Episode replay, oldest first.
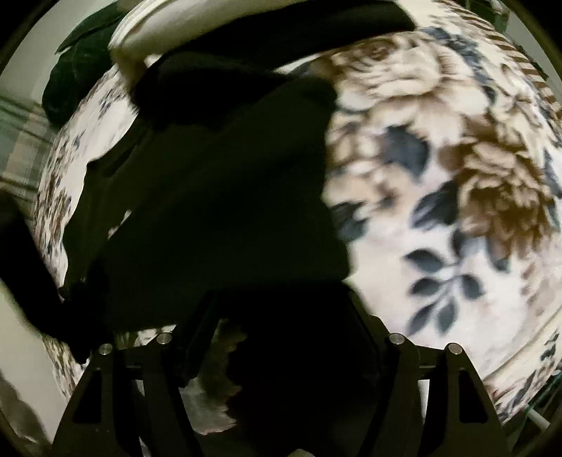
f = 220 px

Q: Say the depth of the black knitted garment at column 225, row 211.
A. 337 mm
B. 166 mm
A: B
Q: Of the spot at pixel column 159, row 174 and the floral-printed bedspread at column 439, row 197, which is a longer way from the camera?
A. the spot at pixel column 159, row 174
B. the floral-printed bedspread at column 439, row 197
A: A
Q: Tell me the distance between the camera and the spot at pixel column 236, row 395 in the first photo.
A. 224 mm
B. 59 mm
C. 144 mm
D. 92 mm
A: C
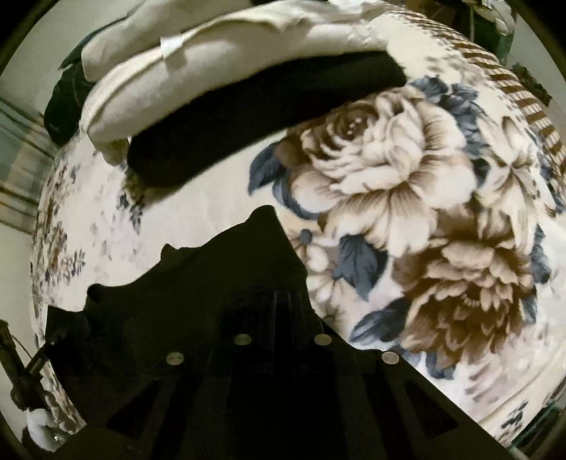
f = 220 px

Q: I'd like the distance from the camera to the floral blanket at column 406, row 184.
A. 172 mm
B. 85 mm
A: A
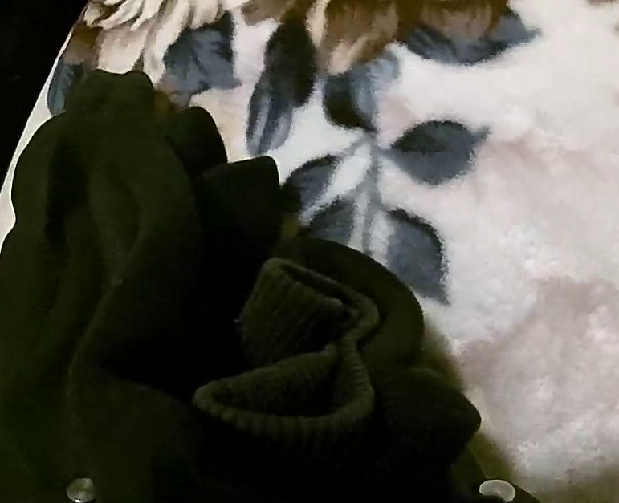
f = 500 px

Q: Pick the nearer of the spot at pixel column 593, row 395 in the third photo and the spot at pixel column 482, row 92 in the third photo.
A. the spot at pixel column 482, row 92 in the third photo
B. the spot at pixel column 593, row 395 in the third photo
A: B
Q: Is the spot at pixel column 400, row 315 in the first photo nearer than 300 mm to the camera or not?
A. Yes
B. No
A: A
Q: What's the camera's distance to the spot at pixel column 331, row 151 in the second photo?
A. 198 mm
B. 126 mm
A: A
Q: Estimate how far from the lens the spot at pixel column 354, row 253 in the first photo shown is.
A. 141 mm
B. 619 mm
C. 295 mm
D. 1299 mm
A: A
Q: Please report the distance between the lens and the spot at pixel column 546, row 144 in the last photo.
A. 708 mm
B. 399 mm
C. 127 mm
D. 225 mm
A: C
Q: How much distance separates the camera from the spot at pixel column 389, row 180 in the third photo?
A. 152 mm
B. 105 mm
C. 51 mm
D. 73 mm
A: A
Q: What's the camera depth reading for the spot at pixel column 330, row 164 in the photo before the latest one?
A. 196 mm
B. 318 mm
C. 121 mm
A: A
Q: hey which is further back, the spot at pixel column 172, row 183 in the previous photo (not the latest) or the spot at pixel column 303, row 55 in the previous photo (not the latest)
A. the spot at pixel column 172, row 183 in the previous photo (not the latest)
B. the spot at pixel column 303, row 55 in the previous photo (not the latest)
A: A
